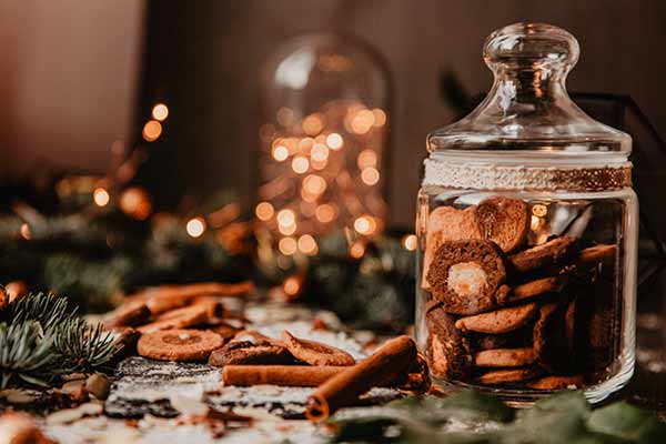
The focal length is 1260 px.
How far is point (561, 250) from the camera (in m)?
0.61
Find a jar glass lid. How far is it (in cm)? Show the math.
Position in the image: (530, 103)
Edges: (432, 132), (629, 137)
Size in pixels = √((629 − 432)² + (137 − 132)²) = 197 px
Real size ≈ 10.0 cm
Distance = focal length × real size ÷ size in pixels = 1260 × 10.0 ÷ 197 = 64.0 cm
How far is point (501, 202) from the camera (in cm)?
62.5
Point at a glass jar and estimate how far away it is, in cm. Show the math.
Position in the image: (526, 236)
Edges: (526, 403), (530, 23)
Size in pixels = √((530 − 526)² + (403 − 23)²) = 380 px
Real size ≈ 19.0 cm
Distance = focal length × real size ÷ size in pixels = 1260 × 19.0 ÷ 380 = 63.0 cm
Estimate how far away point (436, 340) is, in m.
0.65
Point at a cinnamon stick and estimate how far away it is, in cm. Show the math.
Position in the image: (279, 375)
Edges: (222, 375), (346, 367)
Size in pixels = √((346 − 222)² + (375 − 367)²) = 124 px
Real size ≈ 6.1 cm
Distance = focal length × real size ÷ size in pixels = 1260 × 6.1 ÷ 124 = 62.0 cm
